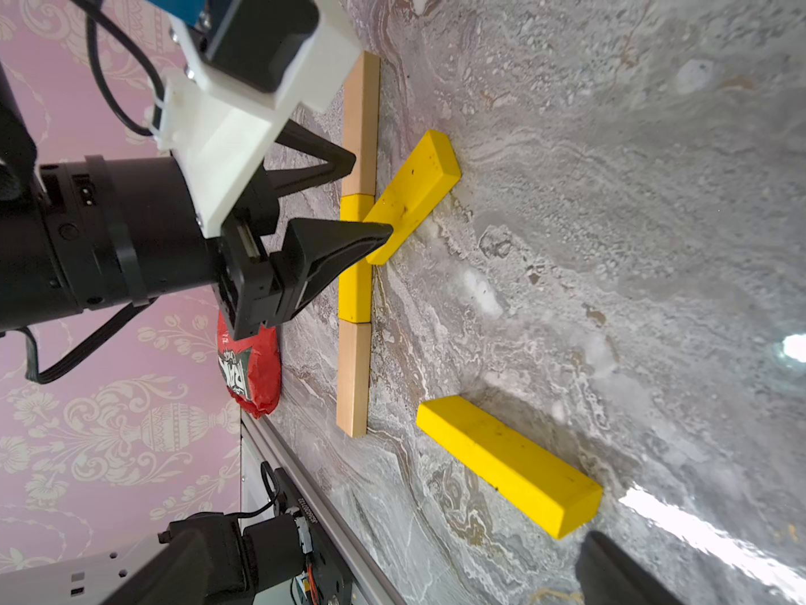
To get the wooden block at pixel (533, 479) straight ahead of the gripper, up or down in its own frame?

Go down.

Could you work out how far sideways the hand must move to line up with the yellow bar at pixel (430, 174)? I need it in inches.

0.9 inches right, more or less.

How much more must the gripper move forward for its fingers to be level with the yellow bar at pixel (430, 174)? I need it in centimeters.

Looks like 17.0 centimeters.

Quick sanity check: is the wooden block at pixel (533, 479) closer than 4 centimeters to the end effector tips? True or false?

False.

